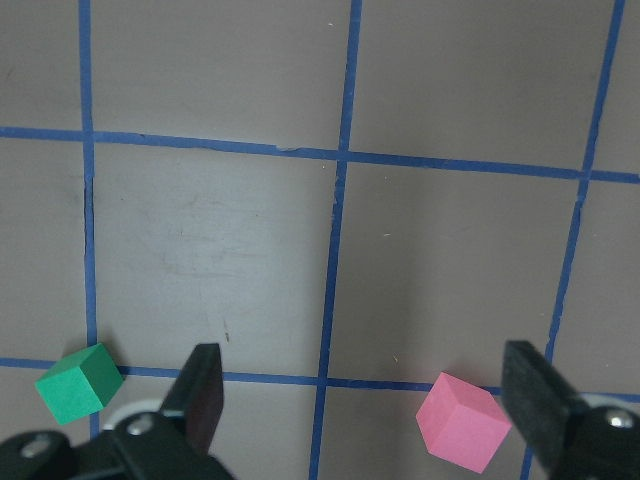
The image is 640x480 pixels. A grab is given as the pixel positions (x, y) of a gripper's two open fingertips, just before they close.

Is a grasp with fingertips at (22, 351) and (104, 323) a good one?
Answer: No

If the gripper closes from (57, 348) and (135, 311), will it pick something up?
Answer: No

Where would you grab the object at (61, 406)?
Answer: [[58, 344], [126, 404]]

